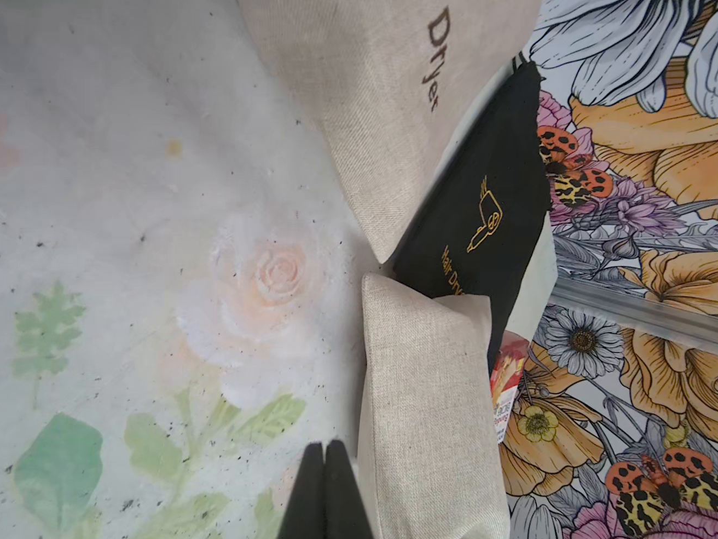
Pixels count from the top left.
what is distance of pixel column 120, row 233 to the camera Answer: Pixel column 120, row 233 sits about 5.6 in away.
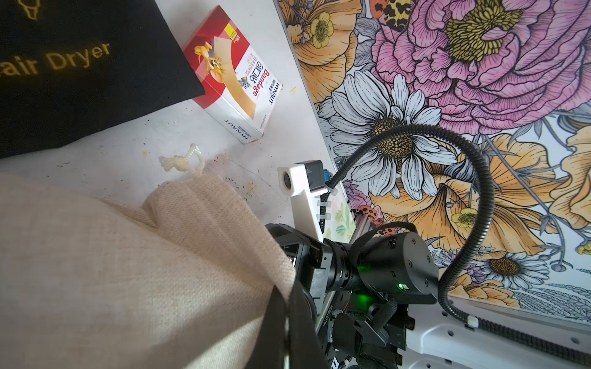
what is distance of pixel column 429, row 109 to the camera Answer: Pixel column 429, row 109 sits about 17.5 in away.
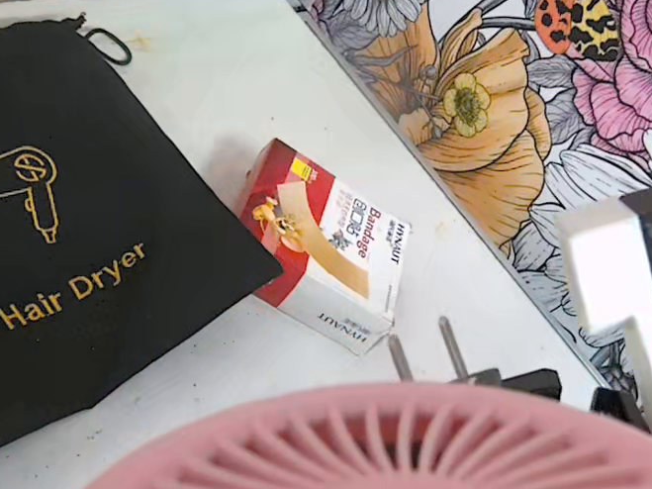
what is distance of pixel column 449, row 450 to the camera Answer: Pixel column 449, row 450 sits about 3.2 in away.
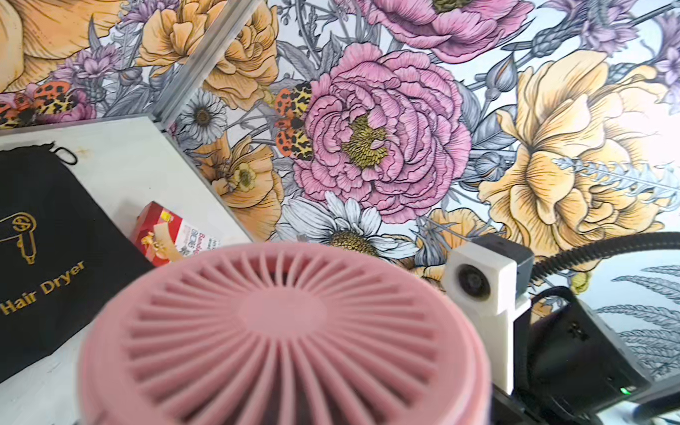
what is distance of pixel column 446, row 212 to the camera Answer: Pixel column 446, row 212 sits about 28.5 in away.
